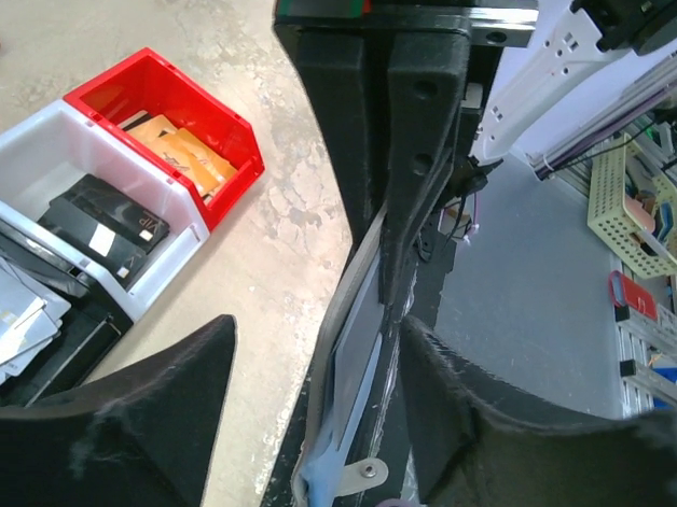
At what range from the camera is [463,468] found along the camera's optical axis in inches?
3.00

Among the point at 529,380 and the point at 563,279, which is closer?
the point at 529,380

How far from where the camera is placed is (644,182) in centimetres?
97.0

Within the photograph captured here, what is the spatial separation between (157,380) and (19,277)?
370mm

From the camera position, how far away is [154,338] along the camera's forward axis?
417mm

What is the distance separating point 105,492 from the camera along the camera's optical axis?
0.214 ft

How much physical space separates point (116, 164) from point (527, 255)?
0.657 m

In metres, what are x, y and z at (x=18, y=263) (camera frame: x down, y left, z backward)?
(0.008, 0.276, -0.360)

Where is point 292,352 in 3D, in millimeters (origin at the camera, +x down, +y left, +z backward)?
(113, 52, -479)

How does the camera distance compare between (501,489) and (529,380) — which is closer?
(501,489)

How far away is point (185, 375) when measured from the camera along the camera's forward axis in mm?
99

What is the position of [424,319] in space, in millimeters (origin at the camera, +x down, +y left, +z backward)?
(91, -118, -577)

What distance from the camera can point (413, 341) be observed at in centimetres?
12.3

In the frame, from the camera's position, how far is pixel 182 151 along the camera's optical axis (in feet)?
1.647

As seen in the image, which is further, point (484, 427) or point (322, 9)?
point (322, 9)

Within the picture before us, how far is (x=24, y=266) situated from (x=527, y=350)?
0.650 meters

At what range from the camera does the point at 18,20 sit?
49.3 cm

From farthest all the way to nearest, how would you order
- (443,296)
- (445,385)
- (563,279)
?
(563,279) → (443,296) → (445,385)

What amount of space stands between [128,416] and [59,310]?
364 mm

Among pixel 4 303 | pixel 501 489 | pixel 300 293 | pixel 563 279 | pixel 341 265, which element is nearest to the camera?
pixel 501 489

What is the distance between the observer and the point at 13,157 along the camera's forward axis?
36.8cm

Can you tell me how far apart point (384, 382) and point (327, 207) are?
0.247 m

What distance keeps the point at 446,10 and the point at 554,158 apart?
858 millimetres
